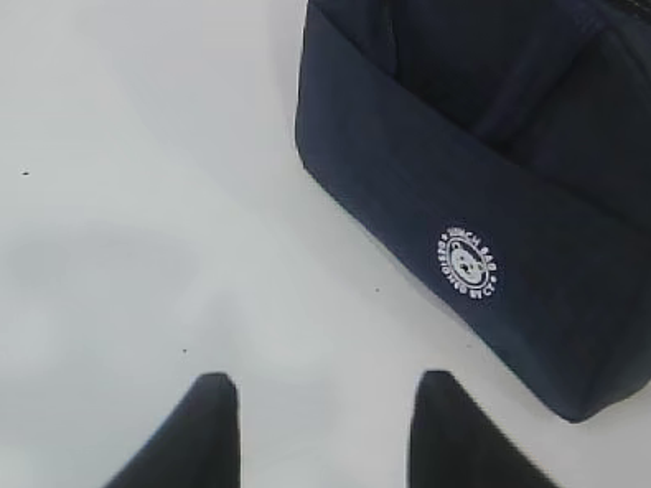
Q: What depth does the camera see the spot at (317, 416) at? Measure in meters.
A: Looks like 0.370 meters.
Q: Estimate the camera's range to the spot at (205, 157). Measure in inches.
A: Roughly 18.7 inches from the viewpoint.
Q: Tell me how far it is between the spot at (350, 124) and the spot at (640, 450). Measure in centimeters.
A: My estimate is 20.0 centimeters.
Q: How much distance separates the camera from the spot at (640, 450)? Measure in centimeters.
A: 36.2 centimeters, roughly.
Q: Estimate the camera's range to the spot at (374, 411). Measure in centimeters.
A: The camera is 37.2 centimeters from the spot at (374, 411).
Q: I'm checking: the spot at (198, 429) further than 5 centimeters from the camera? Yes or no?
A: yes
